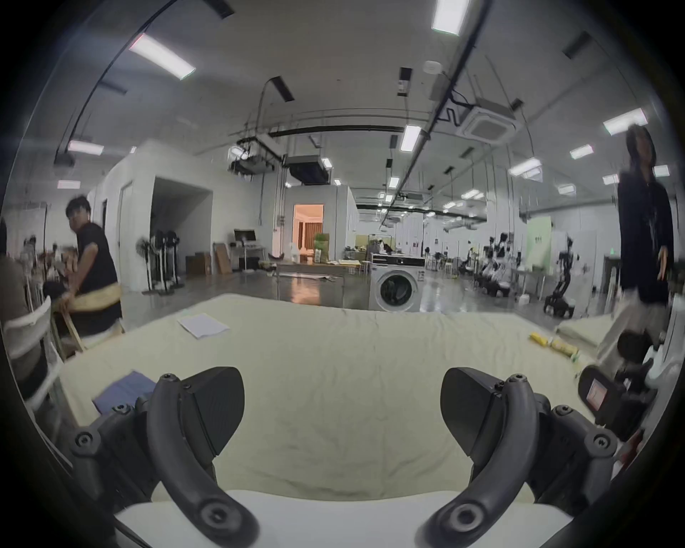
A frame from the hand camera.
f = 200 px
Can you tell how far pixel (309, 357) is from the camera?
607 mm
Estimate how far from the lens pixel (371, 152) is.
7795 mm
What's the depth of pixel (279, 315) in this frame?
943 mm
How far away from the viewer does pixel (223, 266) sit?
4966 mm
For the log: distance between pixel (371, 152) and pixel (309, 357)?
9224 mm
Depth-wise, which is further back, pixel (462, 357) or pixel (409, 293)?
Pixel (409, 293)
